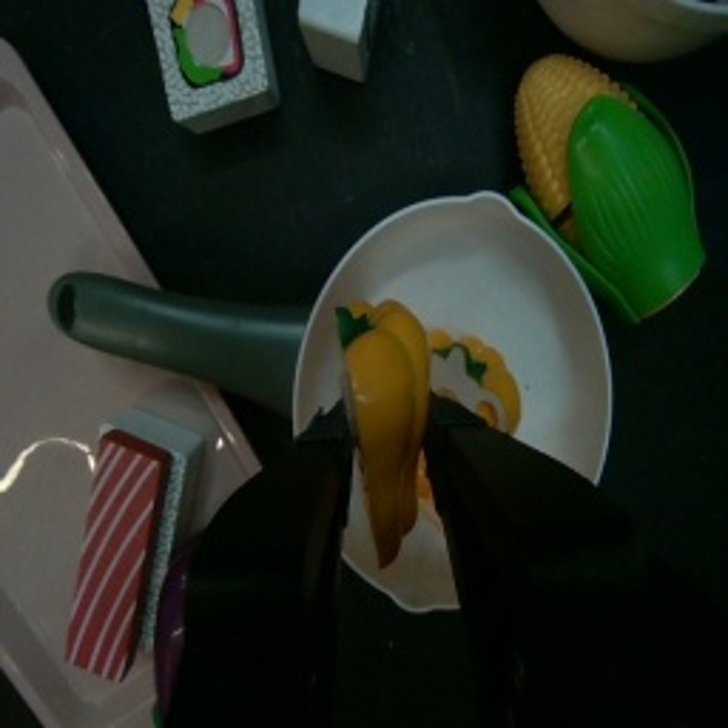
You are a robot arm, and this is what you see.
### I want to know how far pixel column 29, row 226 is from the grey handle at column 172, row 331. [centimeters] No need to be exact.
About 8 cm apart.

### How far does the grey handle at column 172, row 331 lie from the point of view of this shot in centimeters? No need to be exact.
17 cm or so.

### camera to pixel column 46, row 618 distance pls
[centimeters] No need to be exact.
20 cm, roughly.

### From the camera, how far is pixel column 29, row 226 in centimeters? No need to be exact.
Depth: 19 cm.

### Estimate how far from the lens pixel column 328, row 92 is. [centimeters] No need to be exact.
Maybe 18 cm.

### From where the camera stands, is pixel column 149, row 385 or pixel column 644, row 149 closer?
That's pixel column 644, row 149.

